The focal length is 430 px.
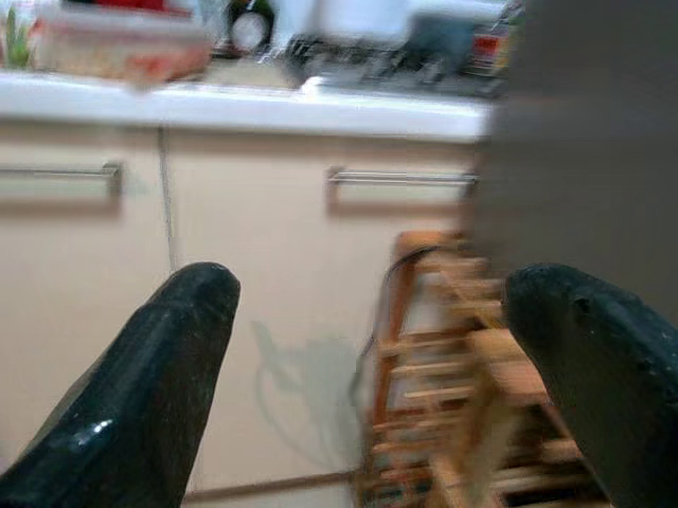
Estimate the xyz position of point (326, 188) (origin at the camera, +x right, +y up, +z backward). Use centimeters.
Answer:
(-1.4, 6.8, -48.3)

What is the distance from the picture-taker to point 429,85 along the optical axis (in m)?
0.475

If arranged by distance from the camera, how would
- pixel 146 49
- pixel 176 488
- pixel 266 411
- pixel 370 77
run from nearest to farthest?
pixel 176 488, pixel 146 49, pixel 370 77, pixel 266 411

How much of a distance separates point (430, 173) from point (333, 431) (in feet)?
1.534

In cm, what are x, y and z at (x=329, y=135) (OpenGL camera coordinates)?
(-1.0, 12.0, -45.4)

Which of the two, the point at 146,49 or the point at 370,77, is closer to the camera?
the point at 146,49

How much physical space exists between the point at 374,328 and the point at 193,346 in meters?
0.531

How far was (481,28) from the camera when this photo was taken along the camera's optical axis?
80.4cm

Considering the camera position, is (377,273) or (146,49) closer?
(146,49)

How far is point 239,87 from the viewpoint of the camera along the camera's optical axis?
41.9 centimetres

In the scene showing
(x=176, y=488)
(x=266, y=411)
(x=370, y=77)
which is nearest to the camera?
(x=176, y=488)

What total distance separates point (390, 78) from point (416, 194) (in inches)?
5.31

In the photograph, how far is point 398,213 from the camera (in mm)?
505

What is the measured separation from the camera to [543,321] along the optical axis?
0.088 m

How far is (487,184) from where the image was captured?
0.502 meters

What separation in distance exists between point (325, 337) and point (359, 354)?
0.203 ft

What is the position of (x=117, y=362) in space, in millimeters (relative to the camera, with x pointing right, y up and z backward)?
(-32, -16, -61)

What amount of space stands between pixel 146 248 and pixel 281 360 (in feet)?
0.787

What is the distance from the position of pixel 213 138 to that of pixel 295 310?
0.240m

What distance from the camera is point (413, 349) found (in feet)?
1.994

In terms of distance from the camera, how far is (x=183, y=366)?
0.069 m

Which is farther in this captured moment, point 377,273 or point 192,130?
point 377,273

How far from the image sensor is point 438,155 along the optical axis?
0.477 metres
